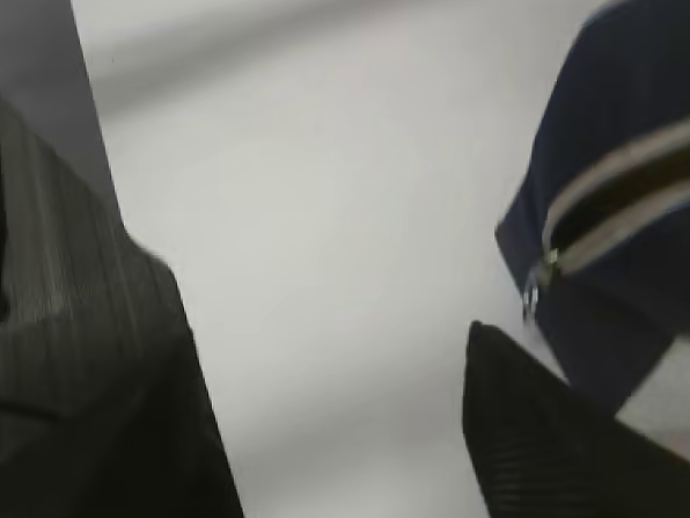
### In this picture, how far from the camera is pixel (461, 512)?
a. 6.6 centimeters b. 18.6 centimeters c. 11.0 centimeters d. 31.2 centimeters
d

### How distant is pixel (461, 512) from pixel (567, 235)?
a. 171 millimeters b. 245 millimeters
a

